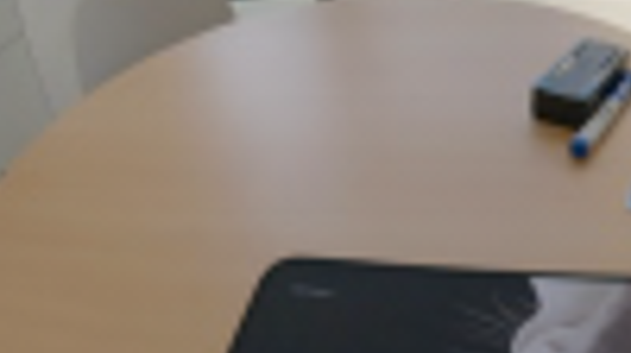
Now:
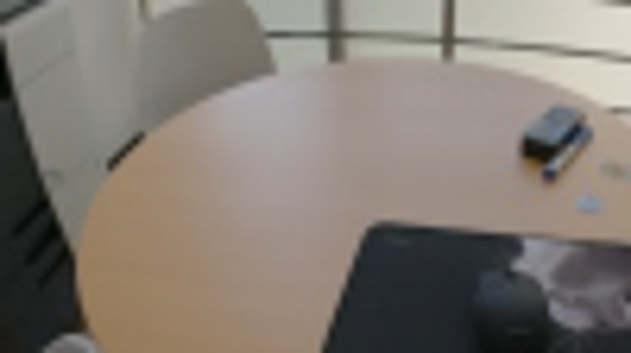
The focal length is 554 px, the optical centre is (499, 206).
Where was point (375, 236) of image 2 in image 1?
[276, 283]
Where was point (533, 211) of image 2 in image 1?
[556, 220]
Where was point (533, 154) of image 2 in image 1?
[553, 117]
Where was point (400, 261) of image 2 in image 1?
[311, 335]
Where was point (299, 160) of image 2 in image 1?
[200, 150]
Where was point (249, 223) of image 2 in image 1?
[108, 261]
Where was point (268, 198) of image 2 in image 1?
[143, 216]
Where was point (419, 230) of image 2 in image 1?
[351, 267]
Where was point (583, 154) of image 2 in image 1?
out of view
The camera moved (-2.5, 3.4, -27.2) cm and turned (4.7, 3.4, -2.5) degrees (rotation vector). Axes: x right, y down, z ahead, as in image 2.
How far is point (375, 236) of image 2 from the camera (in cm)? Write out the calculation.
Same point in image 1: (276, 283)
Lens distortion: too large to triangulate
Depth by eye: about 57.4 cm
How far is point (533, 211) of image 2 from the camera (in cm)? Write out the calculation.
Same point in image 1: (556, 220)
Lens distortion: small
With the camera's turn undone = (556, 220) rotated by (-4.7, -3.4, 2.5) degrees = (522, 267)
Shift in y = 267 - 211 = 56 px
Pixels from centre = 267 - 206 = 61 px
Depth = (focal length * move down - pixels from centre * move ahead) / shift = (554 * 3.4 - 61 * (-27.2)) / 56 = (1883.6 - (-1659.2)) / 56 = 3542.8 / 56 = 63.3 cm
